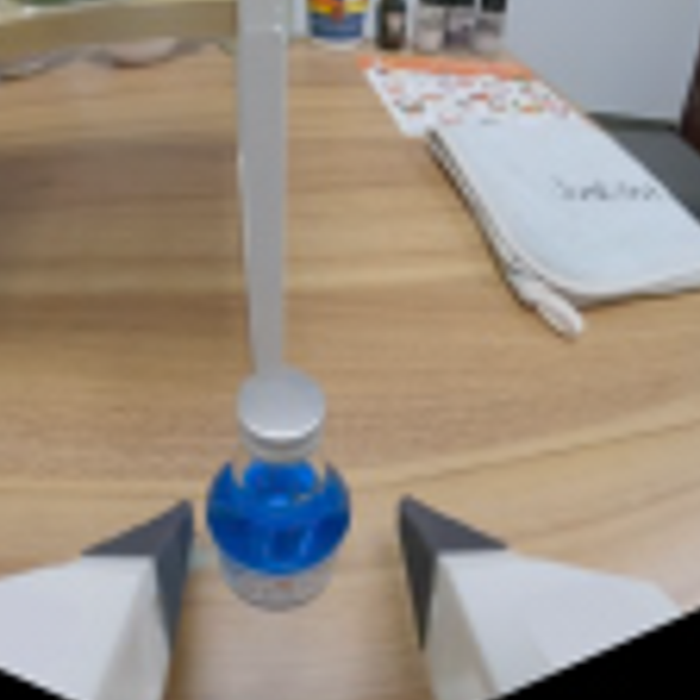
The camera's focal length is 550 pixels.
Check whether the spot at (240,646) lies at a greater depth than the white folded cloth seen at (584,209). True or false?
False.

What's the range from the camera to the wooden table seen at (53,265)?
26.9 centimetres.

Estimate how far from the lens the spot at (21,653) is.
6.0 centimetres.

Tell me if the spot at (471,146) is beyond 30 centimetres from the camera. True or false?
True.

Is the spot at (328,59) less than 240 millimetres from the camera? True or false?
False.

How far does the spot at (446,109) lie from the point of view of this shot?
44.5 centimetres.

